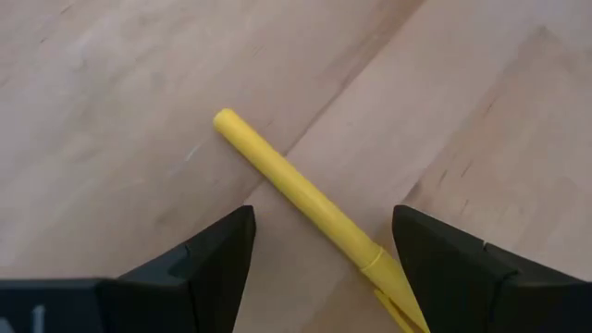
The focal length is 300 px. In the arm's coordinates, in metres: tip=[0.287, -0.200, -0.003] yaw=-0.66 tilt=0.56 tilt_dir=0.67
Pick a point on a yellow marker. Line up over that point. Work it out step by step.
Yellow marker: at (301, 198)
Where the gripper would land: (326, 221)
Error right in the picture ≈ -0.010 m
Error up in the picture ≈ 0.008 m
Picture right, in the arm's axes = (cos(yaw), sin(yaw)) = (cos(-0.66), sin(-0.66)) = (0.790, -0.613)
Picture up, in the arm's axes = (-sin(yaw), cos(yaw)) = (0.613, 0.790)
Move = error right × picture right + error up × picture up = -0.010 × (0.790, -0.613) + 0.008 × (0.613, 0.790) = (-0.003, 0.012) m
Goal = tip + move = (0.287, -0.200) + (-0.003, 0.012) = (0.284, -0.188) m
Distance to move = √((-0.003)² + 0.012²) = 0.012 m
Lined up already (within 0.02 m)? 0.012 < 0.02, so yes
